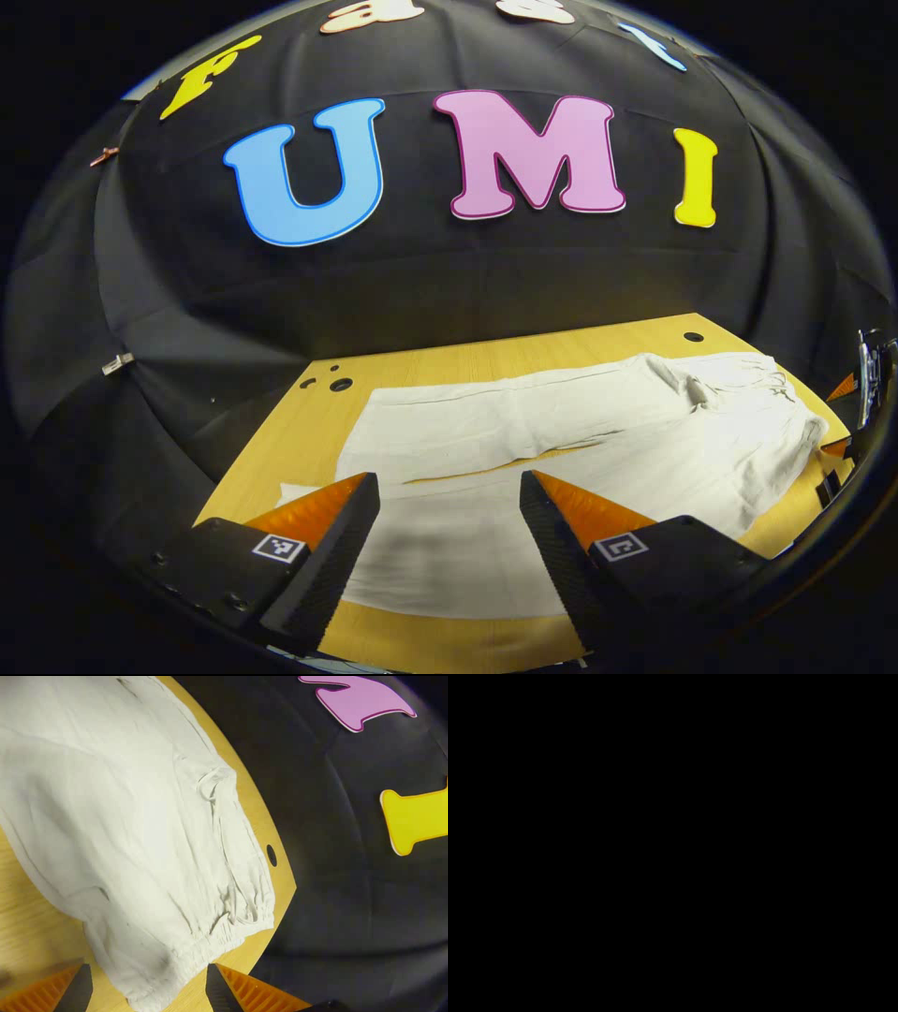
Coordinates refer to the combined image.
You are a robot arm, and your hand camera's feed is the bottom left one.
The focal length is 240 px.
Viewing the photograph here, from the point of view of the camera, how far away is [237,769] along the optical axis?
0.551 meters

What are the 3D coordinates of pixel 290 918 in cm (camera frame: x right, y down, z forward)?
(19.7, 21.6, 58.7)

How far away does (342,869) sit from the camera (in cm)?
51.8

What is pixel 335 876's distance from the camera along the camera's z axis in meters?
0.530

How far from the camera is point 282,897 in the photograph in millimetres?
500

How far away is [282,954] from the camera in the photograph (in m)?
0.555

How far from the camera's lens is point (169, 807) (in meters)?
0.245

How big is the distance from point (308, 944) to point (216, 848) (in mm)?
440

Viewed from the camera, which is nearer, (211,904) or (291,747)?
(211,904)

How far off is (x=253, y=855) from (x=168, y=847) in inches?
7.65

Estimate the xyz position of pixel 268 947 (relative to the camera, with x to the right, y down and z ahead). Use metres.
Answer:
(0.147, 0.320, 0.593)

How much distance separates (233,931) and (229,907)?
0.113 feet

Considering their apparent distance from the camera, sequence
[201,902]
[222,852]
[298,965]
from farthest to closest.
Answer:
[298,965] > [222,852] > [201,902]

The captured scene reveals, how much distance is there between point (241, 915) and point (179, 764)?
9.41 inches

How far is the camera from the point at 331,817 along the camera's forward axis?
51.3 centimetres

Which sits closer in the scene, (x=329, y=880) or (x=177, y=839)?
(x=177, y=839)

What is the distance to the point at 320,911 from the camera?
0.547 metres

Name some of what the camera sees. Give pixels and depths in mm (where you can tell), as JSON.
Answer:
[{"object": "elastic waist", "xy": [201, 936], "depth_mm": 221}, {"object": "trousers", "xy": [115, 807]}]
